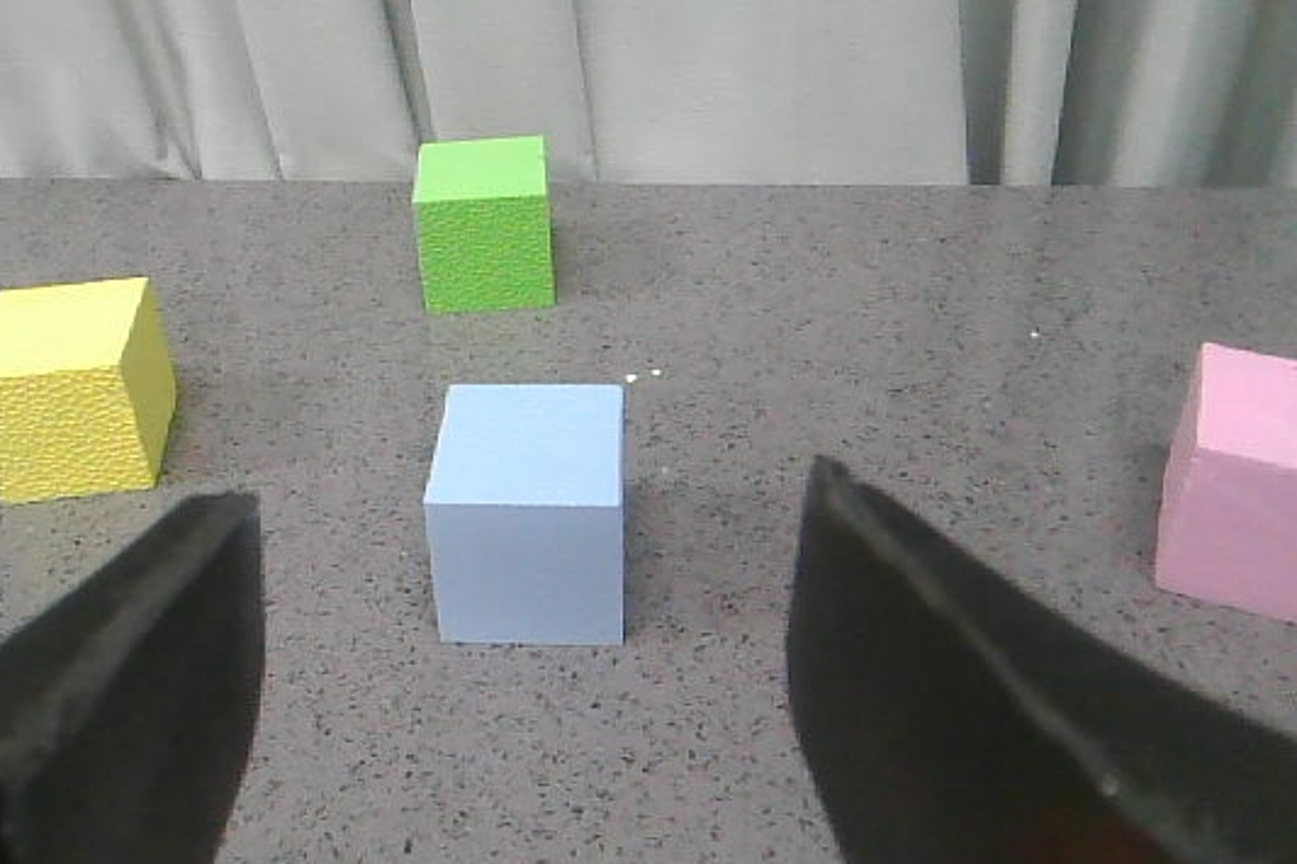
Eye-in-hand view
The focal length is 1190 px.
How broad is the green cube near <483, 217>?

~61 mm

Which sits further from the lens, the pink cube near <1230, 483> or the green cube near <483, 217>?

the green cube

